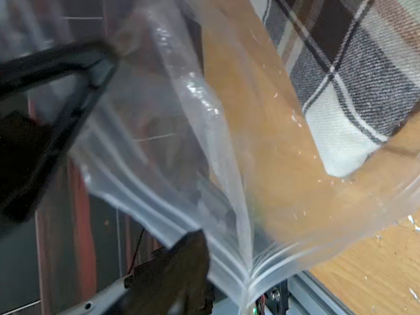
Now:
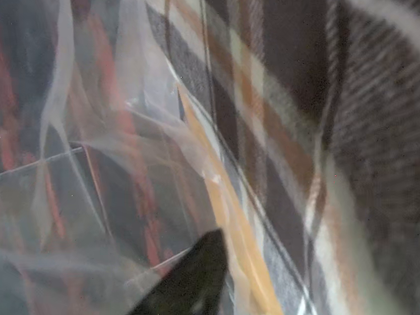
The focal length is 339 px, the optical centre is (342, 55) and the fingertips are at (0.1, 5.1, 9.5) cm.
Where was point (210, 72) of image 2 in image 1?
out of view
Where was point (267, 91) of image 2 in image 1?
out of view
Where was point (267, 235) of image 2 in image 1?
[306, 48]
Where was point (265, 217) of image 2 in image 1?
[308, 36]
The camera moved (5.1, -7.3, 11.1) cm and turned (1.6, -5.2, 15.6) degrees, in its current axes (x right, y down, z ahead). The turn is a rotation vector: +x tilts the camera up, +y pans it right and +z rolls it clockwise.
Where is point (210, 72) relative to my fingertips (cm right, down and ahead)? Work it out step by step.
Match in image 1: out of view, so can't triangulate
Estimated depth ≈ 22.3 cm
Right of the camera = (x − centre x) × depth ÷ focal length = (210 − 342) × 22.3 ÷ 339 = -8.7 cm
Down from the camera = (y − centre y) × depth ÷ focal length = (72 − 55) × 22.3 ÷ 339 = 1.1 cm
From the fingertips = (right, down, depth) − fingertips = (-8.7, 1.1, 22.3) − (0.1, 5.1, 9.5) = (-8.8, -4.0, 12.8) cm
Between the fingers? no
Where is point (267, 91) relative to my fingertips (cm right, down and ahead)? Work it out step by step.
Match in image 1: out of view, so can't triangulate
Estimated depth ≈ 14.4 cm
Right of the camera = (x − centre x) × depth ÷ focal length = (267 − 342) × 14.4 ÷ 339 = -3.2 cm
Down from the camera = (y − centre y) × depth ÷ focal length = (91 − 55) × 14.4 ÷ 339 = 1.5 cm
From the fingertips = (right, down, depth) − fingertips = (-3.2, 1.5, 14.4) − (0.1, 5.1, 9.5) = (-3.3, -3.6, 4.9) cm
Between the fingers? no
